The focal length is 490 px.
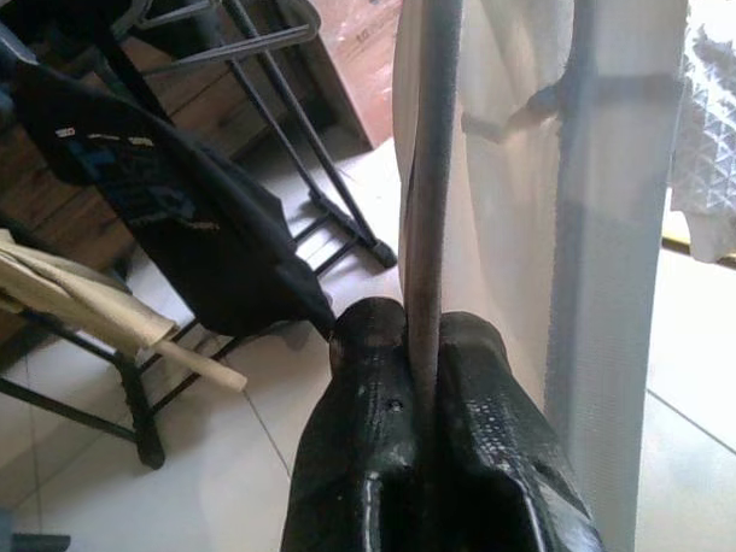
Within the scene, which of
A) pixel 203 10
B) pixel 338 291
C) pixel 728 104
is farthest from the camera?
pixel 338 291

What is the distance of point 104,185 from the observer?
72.0 centimetres

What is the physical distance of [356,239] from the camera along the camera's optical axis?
1.127 meters

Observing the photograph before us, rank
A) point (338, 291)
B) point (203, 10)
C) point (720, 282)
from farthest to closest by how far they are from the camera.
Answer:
point (338, 291) → point (720, 282) → point (203, 10)

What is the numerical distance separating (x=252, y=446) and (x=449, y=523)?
38.17 inches

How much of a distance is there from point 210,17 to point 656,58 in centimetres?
66.6

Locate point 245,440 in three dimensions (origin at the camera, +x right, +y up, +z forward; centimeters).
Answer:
(-24.6, -33.1, 96.6)

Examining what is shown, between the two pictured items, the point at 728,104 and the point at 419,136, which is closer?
the point at 419,136

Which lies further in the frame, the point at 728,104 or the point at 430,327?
the point at 728,104

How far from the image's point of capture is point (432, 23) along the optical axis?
6.1cm

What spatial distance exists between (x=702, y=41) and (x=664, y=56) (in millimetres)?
385

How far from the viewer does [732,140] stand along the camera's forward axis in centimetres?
41.9

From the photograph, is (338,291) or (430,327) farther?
(338,291)

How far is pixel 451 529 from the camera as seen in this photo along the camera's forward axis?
0.064 m

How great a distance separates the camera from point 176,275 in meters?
0.867

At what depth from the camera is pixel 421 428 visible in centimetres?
6.3

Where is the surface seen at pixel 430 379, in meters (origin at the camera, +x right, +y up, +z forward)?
(0.009, -0.015, 0.068)

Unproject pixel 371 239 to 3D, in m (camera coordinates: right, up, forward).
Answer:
(0.007, 0.082, 1.068)

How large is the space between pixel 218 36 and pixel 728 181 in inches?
26.04

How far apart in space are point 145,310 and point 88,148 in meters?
0.243

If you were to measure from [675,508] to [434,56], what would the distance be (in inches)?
32.57

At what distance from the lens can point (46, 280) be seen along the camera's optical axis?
25.38 inches

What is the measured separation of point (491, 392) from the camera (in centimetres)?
6.5
